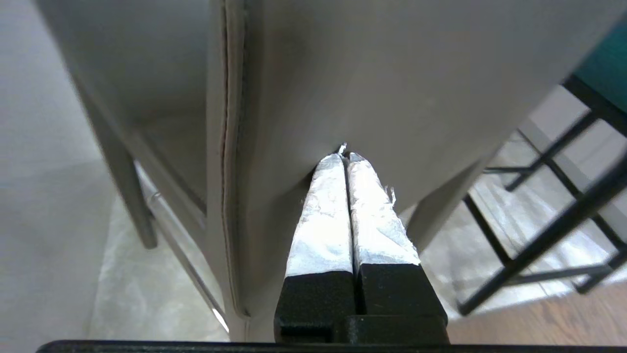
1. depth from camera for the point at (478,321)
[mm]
805
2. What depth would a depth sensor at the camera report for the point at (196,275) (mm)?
738
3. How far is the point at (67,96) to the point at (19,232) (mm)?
260
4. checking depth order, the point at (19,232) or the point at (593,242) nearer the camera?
point at (19,232)
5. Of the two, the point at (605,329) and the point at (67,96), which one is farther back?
point at (605,329)
